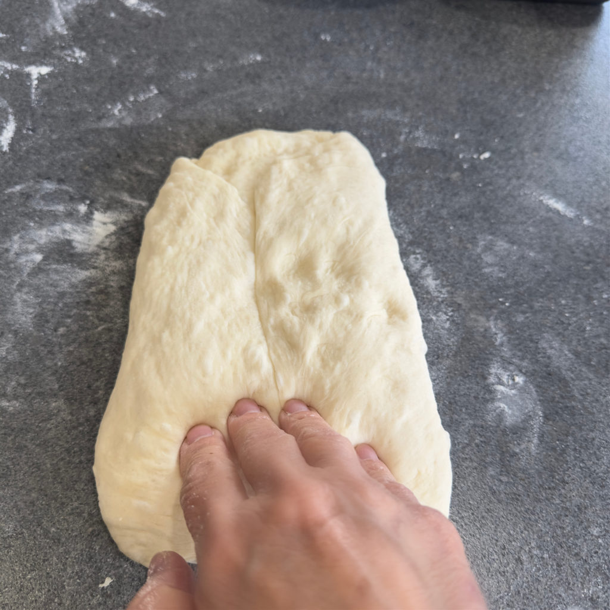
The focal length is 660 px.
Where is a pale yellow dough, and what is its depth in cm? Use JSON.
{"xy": [264, 323], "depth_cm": 38.3}
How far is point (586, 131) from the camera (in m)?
0.521
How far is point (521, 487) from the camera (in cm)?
43.6
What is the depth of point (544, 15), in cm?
54.8
